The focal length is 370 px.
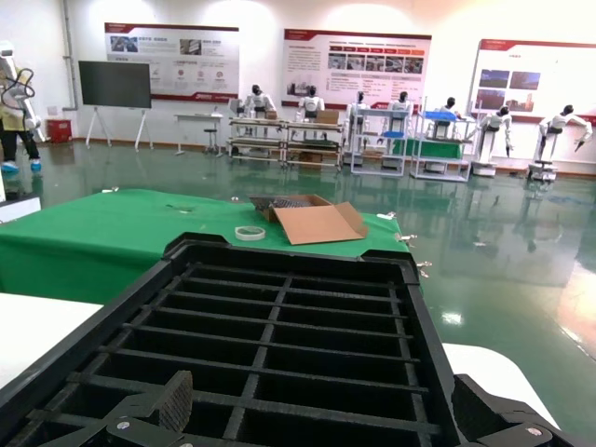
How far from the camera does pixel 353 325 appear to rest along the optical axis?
428 mm

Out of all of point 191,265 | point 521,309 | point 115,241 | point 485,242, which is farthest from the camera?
point 485,242

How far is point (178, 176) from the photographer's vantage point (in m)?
5.617

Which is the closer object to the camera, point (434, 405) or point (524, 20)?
point (434, 405)

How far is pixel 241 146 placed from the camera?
7.053m

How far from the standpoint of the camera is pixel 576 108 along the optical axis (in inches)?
245.70

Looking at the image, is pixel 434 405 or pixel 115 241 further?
pixel 115 241

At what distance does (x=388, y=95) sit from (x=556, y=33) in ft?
9.461

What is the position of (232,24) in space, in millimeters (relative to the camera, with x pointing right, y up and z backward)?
(-1265, 3765, -6775)

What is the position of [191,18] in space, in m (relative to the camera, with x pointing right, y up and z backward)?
(-2.049, 3.922, -6.823)

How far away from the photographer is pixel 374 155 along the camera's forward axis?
666.7 centimetres

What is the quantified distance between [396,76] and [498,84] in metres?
1.758

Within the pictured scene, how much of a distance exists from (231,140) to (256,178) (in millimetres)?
1603

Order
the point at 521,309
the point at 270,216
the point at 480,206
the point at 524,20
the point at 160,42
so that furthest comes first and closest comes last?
the point at 160,42 > the point at 524,20 > the point at 480,206 > the point at 521,309 > the point at 270,216

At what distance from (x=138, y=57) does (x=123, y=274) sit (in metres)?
7.459

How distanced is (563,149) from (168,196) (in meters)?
7.324

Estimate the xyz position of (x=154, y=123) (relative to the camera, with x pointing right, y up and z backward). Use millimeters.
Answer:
(-2907, 2044, -7240)

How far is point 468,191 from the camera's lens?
587.8cm

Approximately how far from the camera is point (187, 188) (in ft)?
16.513

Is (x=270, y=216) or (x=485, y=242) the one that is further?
(x=485, y=242)

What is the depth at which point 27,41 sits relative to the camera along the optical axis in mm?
6432

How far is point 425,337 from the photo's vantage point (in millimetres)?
359

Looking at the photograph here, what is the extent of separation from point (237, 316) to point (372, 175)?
6.504 m
